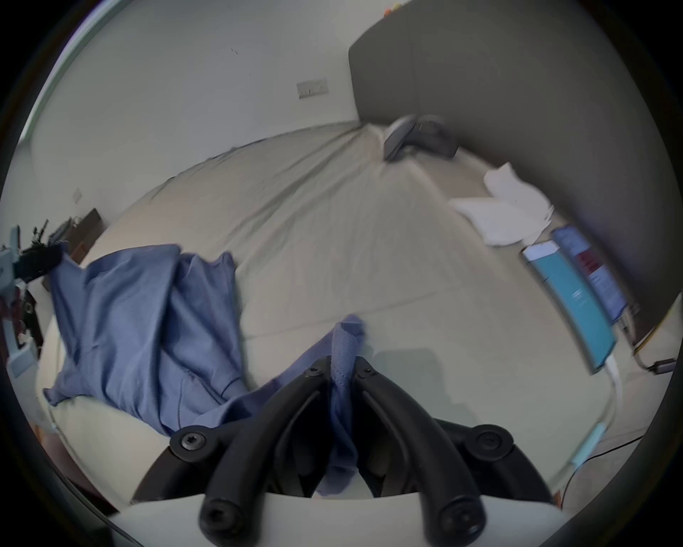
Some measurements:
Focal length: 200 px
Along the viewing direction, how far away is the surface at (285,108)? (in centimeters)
~89.7 cm
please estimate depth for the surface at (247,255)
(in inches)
~8.2 in
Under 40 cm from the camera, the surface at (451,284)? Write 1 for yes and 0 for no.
1
